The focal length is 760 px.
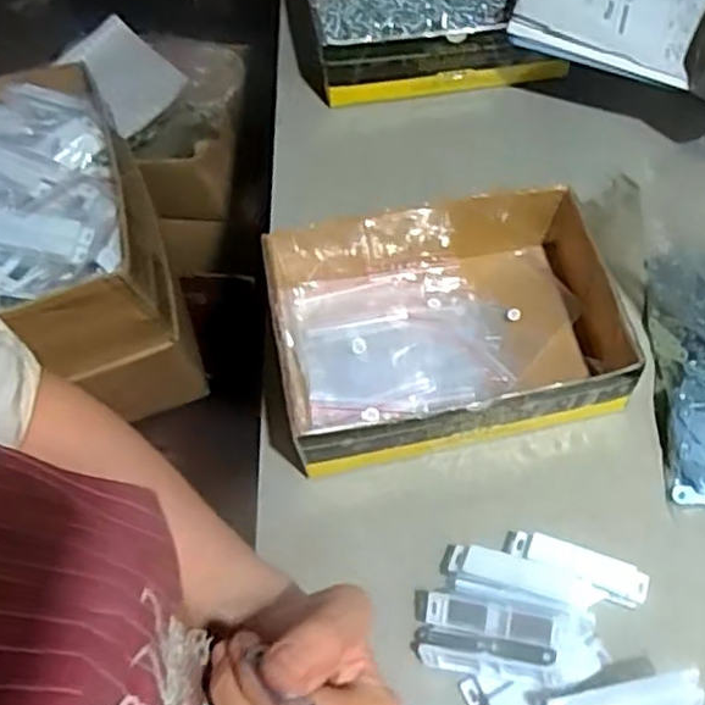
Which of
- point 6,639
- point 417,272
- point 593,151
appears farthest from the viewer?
point 593,151

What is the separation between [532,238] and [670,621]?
1.035 feet

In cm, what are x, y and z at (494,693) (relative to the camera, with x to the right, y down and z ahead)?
(9.1, 21.2, 46.7)

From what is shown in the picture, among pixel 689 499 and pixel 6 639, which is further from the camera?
pixel 689 499

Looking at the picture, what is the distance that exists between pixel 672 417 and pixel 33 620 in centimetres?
44.7

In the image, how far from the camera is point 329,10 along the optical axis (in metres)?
0.765

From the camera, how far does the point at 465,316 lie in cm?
61.3

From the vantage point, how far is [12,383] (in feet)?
1.215

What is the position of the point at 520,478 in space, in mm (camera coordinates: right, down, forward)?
(128, 95, 559)

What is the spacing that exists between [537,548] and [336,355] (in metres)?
0.208

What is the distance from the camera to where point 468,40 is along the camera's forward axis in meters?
0.691

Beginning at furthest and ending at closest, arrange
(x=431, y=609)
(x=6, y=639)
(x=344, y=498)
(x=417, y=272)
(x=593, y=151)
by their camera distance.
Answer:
(x=593, y=151) > (x=417, y=272) > (x=344, y=498) > (x=431, y=609) > (x=6, y=639)

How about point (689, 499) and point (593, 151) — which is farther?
point (593, 151)

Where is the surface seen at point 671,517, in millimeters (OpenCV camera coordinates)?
(235, 122, 530)

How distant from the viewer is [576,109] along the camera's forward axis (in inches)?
29.05

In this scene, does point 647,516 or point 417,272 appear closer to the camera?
point 647,516

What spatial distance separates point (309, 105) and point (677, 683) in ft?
1.953

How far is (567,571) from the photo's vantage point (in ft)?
1.625

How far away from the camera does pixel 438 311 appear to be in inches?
24.18

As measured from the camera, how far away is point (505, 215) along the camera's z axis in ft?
1.992

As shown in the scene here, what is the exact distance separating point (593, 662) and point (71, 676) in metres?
0.345

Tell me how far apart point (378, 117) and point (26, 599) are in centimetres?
59.8

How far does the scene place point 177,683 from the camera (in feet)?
1.014
